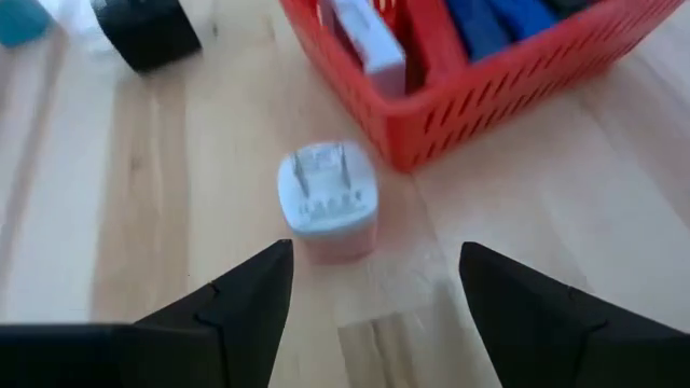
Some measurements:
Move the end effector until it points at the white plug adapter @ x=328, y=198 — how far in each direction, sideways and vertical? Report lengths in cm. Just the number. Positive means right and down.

-1.5, -1.8

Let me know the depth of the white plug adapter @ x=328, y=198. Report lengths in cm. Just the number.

10.5

